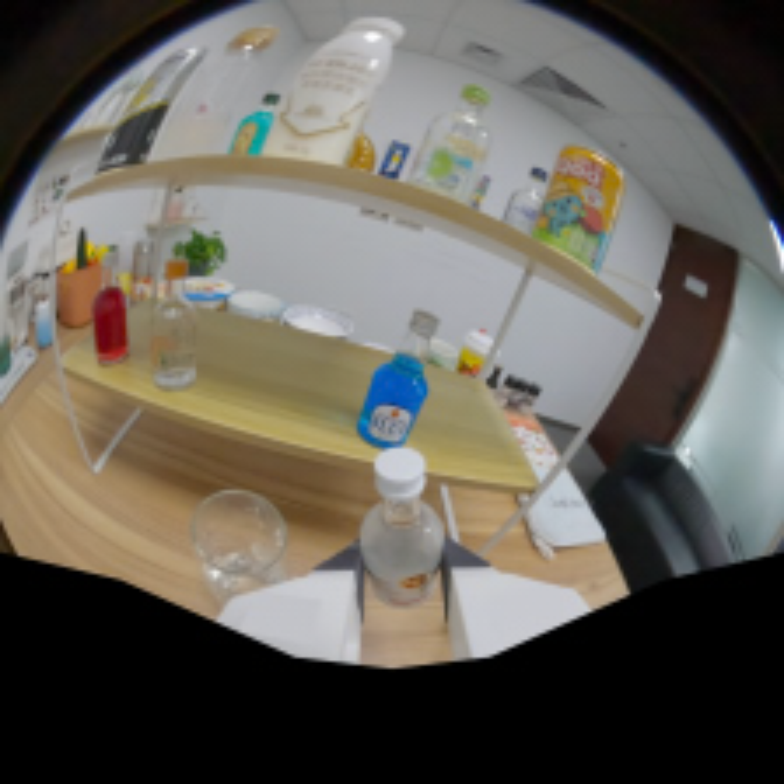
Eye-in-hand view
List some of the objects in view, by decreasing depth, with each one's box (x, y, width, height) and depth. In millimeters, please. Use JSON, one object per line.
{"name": "green potted plant", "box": [172, 228, 56, 48], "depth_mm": 1076}
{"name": "wooden two-tier shelf", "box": [63, 154, 581, 340], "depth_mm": 243}
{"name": "white bottle", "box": [504, 168, 42, 66], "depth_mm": 218}
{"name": "clear drinking glass", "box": [192, 490, 95, 116], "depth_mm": 206}
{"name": "blue liquid bottle", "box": [357, 312, 81, 136], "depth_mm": 199}
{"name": "empty clear glass bottle", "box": [150, 276, 46, 112], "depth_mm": 171}
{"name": "orange green can", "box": [532, 147, 91, 126], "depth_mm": 133}
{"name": "clear bottle with green cap", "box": [410, 84, 80, 119], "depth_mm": 125}

